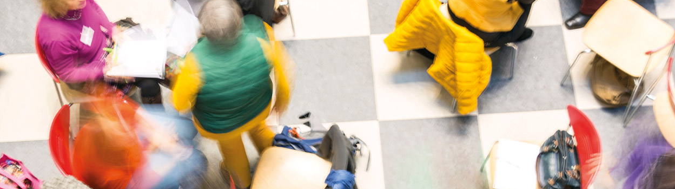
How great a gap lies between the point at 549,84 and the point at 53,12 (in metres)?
2.96

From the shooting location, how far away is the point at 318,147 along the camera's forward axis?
353cm

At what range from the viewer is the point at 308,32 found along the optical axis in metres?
4.23

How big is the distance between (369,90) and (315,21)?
0.64m

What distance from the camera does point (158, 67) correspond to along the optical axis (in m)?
3.34

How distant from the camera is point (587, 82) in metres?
4.06

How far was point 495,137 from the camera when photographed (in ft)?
12.8

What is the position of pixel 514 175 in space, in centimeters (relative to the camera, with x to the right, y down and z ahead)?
(92, 42, 330)

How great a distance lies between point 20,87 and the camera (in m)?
3.99

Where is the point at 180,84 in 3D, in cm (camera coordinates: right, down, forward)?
(-69, -4, 271)

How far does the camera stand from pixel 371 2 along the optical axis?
4.34 m

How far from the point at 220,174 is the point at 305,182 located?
45 cm

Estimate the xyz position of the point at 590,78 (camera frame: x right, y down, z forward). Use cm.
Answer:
(161, -10, 406)

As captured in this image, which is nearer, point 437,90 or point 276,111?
point 276,111

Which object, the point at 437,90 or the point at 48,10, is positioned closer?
the point at 48,10

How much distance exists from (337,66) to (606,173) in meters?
1.75

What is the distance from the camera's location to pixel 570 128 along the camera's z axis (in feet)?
12.5

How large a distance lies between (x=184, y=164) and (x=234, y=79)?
663 mm

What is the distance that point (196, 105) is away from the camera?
2817 mm

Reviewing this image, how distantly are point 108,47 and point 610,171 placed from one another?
9.40ft

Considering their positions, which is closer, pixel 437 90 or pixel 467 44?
pixel 467 44
